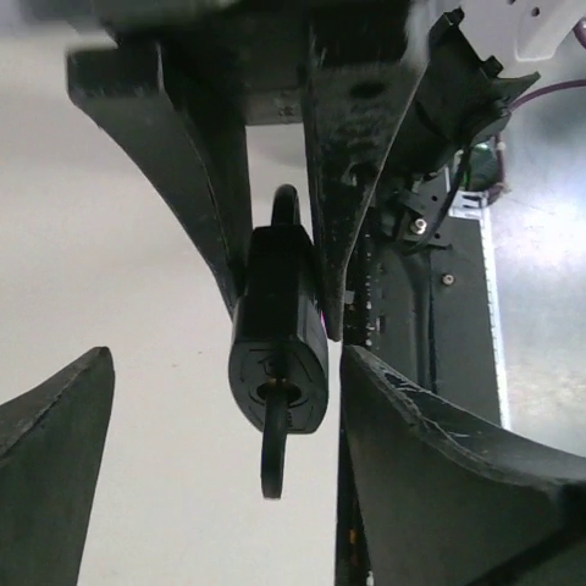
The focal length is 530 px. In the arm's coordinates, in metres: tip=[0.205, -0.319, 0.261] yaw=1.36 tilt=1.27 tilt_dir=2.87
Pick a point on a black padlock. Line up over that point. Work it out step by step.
Black padlock: at (280, 344)
Spot straight below the gripper: (227, 356)
Offset right in the image ≈ 0.012 m
Offset up in the image ≈ 0.001 m
Image right, in the arm's axes = (cos(yaw), sin(yaw)) = (cos(1.36), sin(1.36)) = (0.209, 0.978)
Image up, in the arm's axes = (-sin(yaw), cos(yaw)) = (-0.978, 0.209)
Move = offset right × image right + offset up × image up = 0.012 × (0.209, 0.978) + 0.001 × (-0.978, 0.209) = (0.002, 0.012) m
Goal = tip + move = (0.205, -0.319) + (0.002, 0.012) = (0.207, -0.307) m
Length of the move = √(0.002² + 0.012²) = 0.012 m
Lined up to begin with (within 0.02 m)? 0.012 < 0.02, so yes
